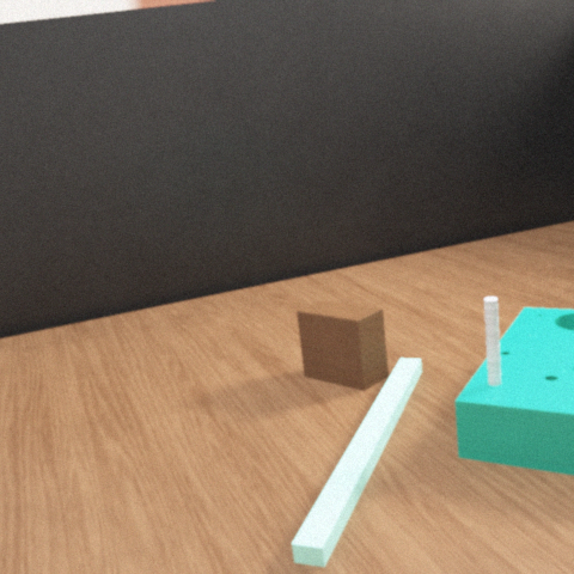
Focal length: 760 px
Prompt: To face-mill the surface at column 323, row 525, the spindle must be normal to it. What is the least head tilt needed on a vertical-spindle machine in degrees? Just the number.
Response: 0

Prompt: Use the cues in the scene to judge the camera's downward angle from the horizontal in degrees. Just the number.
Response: 15

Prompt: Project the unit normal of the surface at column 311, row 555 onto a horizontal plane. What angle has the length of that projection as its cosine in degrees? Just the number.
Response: 0

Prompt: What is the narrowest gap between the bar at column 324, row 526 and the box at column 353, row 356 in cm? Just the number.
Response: 0.8

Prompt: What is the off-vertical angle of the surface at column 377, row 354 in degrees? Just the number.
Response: 0

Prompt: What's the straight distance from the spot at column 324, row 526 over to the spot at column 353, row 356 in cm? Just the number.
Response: 21.5

